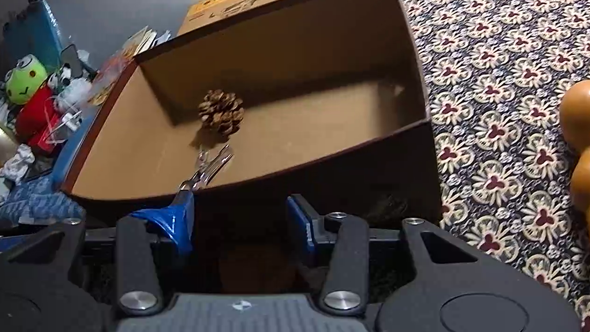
What's the minimum gripper opening that fits around the pine cone @ <220, 111>?
Measured across, the pine cone @ <220, 111> comes to 49 mm.

Tell me how far into the scene the cardboard box @ <324, 69> sits, measured from the camera.
Along the camera's viewing axis, the cardboard box @ <324, 69> is 378 mm out.

From where this photo was taken, how far away is the pine cone @ <220, 111>?
The pine cone @ <220, 111> lies at roughly 389 mm from the camera.

